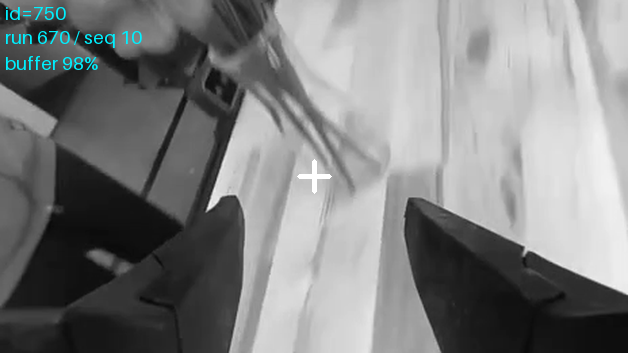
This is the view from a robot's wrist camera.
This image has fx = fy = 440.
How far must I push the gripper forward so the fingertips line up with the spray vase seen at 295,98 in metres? 0.173 m.
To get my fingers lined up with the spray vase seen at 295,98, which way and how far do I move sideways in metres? 0.007 m left.
